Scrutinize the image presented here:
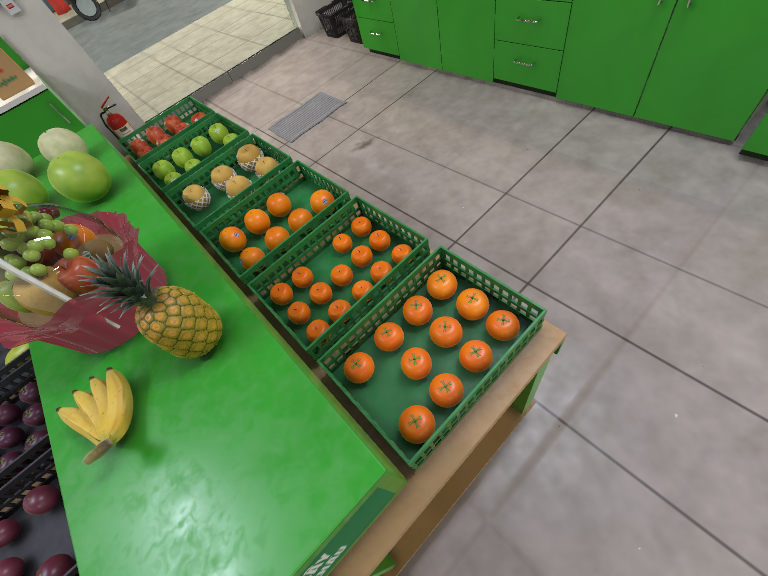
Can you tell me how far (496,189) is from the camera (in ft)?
6.783

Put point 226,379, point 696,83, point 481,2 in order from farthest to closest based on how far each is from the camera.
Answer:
point 481,2 > point 696,83 > point 226,379

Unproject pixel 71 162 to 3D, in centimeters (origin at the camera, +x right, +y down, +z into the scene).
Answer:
(-97.1, -39.0, 108.7)

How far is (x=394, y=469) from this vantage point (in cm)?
64.6

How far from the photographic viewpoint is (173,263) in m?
0.923

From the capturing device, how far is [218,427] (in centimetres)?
64.0

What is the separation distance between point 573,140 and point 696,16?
694mm

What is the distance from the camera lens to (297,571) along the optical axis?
0.495 meters

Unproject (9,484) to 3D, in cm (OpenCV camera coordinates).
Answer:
(-86.0, 45.1, 80.3)

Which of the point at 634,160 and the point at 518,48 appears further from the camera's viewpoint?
the point at 518,48

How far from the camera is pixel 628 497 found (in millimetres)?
1168

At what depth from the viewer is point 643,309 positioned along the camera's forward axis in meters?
1.494

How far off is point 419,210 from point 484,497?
150.1 centimetres

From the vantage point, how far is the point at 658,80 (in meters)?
1.881

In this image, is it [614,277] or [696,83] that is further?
[696,83]

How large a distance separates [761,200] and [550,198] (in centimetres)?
90.7

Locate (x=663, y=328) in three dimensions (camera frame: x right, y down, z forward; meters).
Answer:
(1.146, 0.166, 1.434)

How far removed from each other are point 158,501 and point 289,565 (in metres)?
0.265

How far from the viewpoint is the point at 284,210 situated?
1191mm

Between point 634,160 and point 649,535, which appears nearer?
point 649,535

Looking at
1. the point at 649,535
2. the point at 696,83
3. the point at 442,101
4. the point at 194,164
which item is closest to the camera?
the point at 649,535

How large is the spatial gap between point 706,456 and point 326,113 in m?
3.159

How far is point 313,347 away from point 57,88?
3.763 meters
